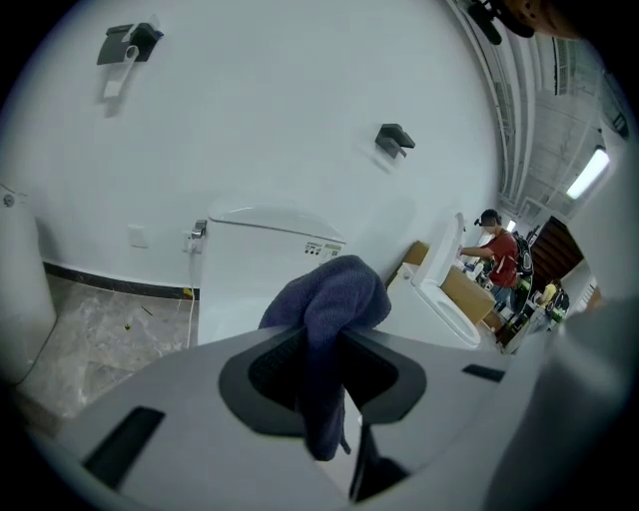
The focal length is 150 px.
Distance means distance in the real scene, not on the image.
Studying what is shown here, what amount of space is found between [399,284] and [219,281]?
3.227 ft

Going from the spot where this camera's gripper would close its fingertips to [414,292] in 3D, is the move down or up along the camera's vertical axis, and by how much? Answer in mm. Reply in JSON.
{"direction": "down", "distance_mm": 186}

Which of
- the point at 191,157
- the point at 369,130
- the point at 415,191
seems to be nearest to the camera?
the point at 191,157

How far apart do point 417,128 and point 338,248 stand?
0.859 meters

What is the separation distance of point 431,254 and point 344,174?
26.02 inches

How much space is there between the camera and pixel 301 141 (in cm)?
47.6

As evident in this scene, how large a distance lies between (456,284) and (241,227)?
1340mm

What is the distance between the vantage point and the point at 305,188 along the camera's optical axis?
1.927ft

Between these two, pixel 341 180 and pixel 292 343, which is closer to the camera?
pixel 292 343

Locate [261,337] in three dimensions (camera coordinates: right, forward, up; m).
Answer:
(-0.034, 0.080, -0.050)

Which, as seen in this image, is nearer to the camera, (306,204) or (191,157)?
(191,157)

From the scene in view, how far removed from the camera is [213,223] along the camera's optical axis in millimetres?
258

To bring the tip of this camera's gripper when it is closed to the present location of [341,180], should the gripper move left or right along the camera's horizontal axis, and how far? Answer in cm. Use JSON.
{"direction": "right", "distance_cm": 9.7}

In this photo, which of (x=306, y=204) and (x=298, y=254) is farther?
(x=306, y=204)

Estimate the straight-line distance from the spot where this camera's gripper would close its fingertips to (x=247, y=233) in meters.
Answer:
0.266

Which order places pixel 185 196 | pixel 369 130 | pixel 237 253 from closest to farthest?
pixel 237 253 → pixel 185 196 → pixel 369 130

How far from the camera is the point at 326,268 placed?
114 millimetres

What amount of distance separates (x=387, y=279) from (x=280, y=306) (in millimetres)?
1461

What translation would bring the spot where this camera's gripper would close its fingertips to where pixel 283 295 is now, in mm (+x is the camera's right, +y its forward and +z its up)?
(-36, 5, 20)

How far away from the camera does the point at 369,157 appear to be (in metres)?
0.616

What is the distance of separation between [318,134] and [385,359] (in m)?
0.656

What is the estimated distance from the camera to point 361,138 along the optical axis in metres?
0.549

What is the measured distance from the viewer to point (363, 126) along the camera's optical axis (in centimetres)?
51.8

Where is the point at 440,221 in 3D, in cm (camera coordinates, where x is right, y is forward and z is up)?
(122.3, 124.7, 32.5)

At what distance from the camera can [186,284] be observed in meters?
0.579

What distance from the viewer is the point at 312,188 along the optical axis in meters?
0.600

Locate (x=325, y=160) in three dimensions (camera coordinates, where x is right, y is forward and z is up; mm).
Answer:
(30, 552, 379)
